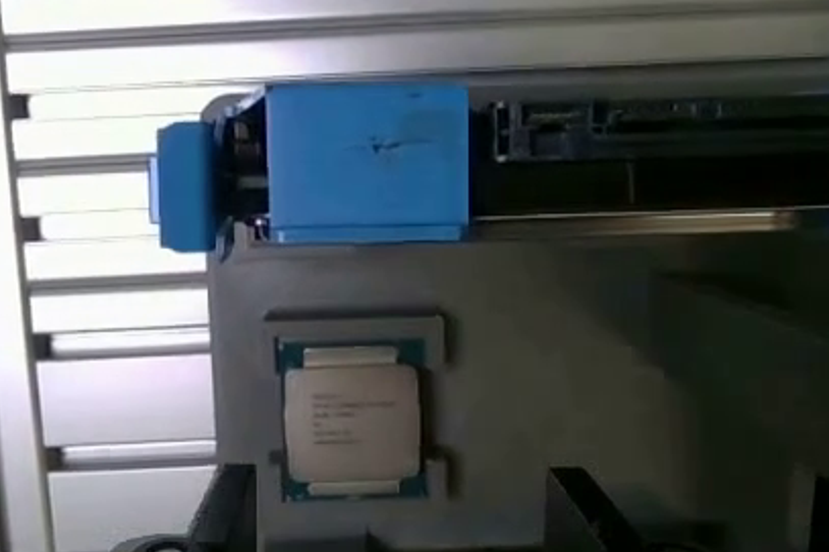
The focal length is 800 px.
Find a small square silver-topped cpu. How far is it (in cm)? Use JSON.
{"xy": [349, 416], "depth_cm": 25.1}
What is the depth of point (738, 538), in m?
0.27
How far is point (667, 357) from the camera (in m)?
0.25
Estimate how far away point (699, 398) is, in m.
0.27
